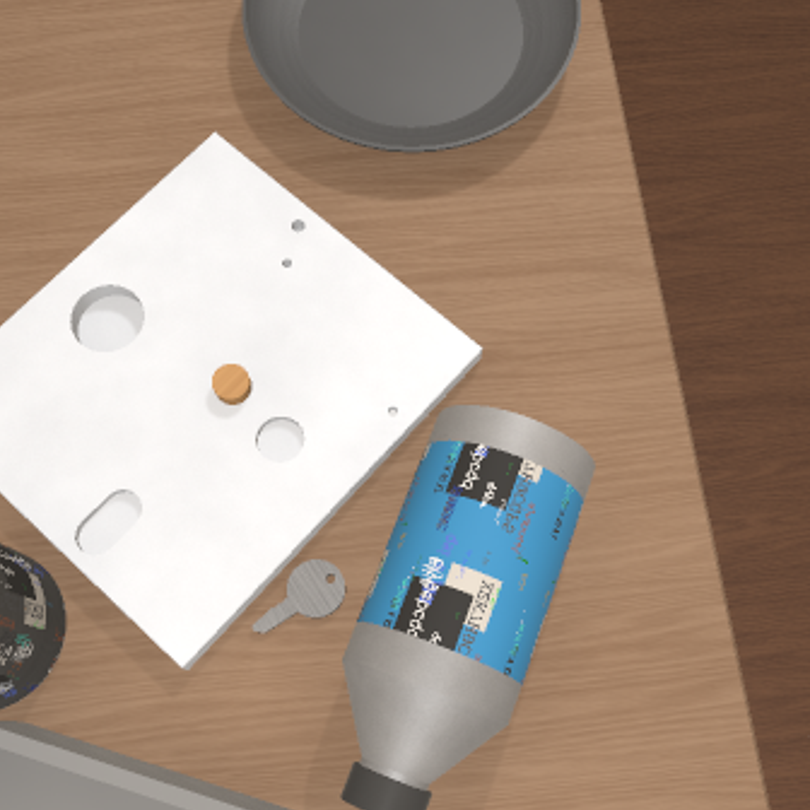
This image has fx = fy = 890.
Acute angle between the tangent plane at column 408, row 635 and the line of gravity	68 deg
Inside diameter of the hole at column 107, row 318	32 millimetres
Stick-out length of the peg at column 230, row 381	7 millimetres
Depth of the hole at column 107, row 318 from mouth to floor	10 millimetres
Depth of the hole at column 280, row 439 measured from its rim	4 millimetres
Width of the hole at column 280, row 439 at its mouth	20 millimetres
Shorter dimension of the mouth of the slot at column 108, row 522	17 millimetres
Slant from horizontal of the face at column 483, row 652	25 deg
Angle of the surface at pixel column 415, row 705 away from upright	56 deg
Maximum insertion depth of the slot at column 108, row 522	4 millimetres
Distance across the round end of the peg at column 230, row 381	16 millimetres
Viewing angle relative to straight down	21 deg
